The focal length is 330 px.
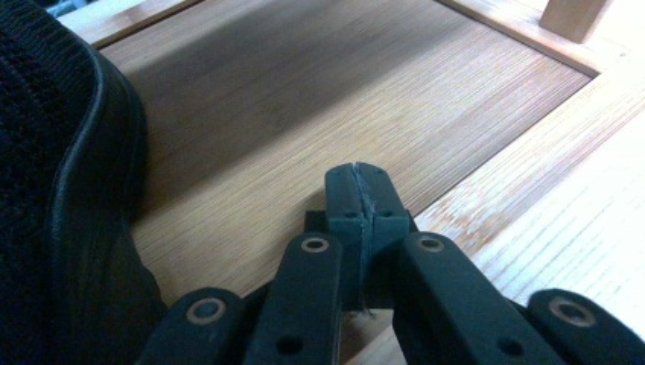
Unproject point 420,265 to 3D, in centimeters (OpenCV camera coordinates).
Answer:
(1.9, 1.6, 6.3)

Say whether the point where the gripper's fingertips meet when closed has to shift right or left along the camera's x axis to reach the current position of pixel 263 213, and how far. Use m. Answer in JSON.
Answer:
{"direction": "left", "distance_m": 0.031}

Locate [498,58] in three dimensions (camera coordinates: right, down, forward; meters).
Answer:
(0.077, -0.054, 0.144)

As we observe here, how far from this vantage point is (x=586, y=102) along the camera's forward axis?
119mm

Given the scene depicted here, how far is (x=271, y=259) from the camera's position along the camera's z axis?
109 mm

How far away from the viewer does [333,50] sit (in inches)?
6.36

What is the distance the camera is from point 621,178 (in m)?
0.113

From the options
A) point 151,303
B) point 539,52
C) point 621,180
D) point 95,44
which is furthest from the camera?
point 95,44

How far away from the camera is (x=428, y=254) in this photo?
0.066 meters

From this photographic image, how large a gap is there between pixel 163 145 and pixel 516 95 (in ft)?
0.487

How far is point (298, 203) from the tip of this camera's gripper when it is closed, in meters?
0.019

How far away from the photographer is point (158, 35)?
0.618 feet

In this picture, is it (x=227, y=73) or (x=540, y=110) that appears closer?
(x=540, y=110)

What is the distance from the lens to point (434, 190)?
0.375 feet

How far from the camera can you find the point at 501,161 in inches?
4.34

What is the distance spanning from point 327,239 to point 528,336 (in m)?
0.039

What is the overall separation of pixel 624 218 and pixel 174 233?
0.152 meters

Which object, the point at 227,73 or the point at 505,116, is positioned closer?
the point at 505,116

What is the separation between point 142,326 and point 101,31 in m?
0.185

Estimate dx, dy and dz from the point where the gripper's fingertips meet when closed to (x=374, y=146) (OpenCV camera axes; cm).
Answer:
(1.1, -2.1, 1.4)

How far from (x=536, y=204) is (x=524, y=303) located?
36 mm

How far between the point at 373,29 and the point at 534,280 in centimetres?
13.2

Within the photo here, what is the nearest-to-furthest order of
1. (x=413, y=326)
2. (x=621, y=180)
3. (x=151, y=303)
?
(x=413, y=326), (x=151, y=303), (x=621, y=180)

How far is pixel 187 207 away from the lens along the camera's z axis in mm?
124

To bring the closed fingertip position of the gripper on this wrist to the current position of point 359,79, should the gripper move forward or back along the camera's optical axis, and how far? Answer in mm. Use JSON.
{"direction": "forward", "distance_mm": 35}

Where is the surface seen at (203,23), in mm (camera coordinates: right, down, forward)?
(-69, -92, 189)

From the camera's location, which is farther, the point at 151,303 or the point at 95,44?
the point at 95,44
